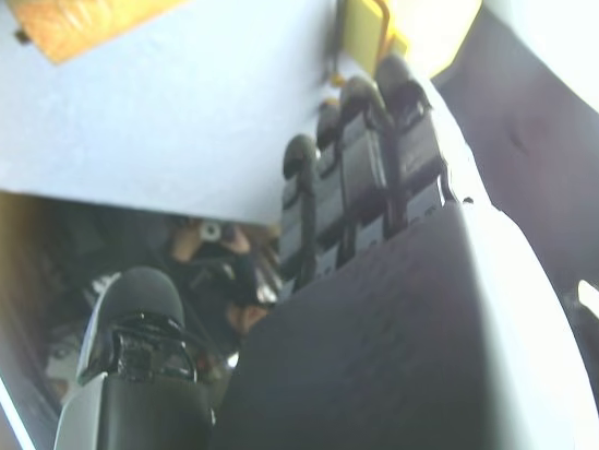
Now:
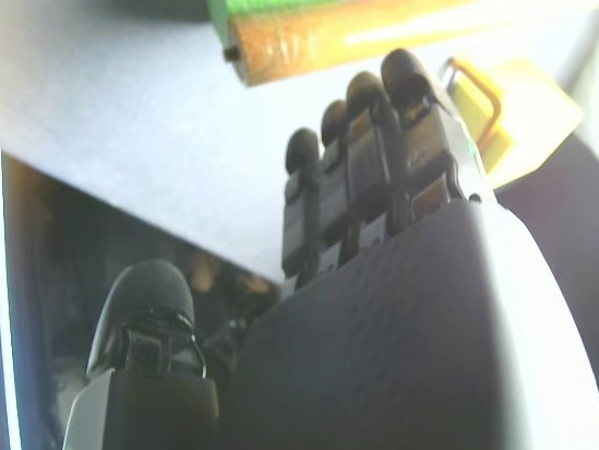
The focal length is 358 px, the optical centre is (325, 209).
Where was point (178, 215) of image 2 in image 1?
[92, 187]
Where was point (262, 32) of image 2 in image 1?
[41, 7]
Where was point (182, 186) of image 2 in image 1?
[82, 159]
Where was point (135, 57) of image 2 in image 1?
out of view
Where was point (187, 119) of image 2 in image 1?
[50, 93]
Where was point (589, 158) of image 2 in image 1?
[511, 41]
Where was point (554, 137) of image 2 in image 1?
[457, 30]
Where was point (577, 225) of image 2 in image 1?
[505, 112]
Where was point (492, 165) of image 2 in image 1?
hidden
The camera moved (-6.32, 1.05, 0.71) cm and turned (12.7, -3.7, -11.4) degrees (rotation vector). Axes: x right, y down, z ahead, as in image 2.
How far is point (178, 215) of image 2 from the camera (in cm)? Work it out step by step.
Same point in image 1: (92, 187)
Lens distortion: small
Without the rotation = (92, 187) rotated by (-12.7, 3.7, 11.4) degrees = (125, 224)
Disparity in x = 125 - 178 = -53 px
Pixels from centre = 125 - 325 = -200 px
Depth = (focal length * move right - pixels from centre * move ahead) / disparity = (358 * (-6.32) - (-200) * 0.71) / (-53) = (-2262.56 - (-142)) / (-53) = -2120.56 / (-53) = 40.0 cm
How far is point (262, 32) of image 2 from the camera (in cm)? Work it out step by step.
Same point in image 1: (41, 7)
Lens distortion: small
Without the rotation = (41, 7) rotated by (-12.7, 3.7, 11.4) degrees = (134, 66)
Disparity in x = 134 - 262 = -128 px
Pixels from centre = 134 - 325 = -191 px
Depth = (focal length * move right - pixels from centre * move ahead) / disparity = (358 * (-6.32) - (-191) * 0.71) / (-128) = (-2262.56 - (-135.61)) / (-128) = -2126.95 / (-128) = 16.6 cm
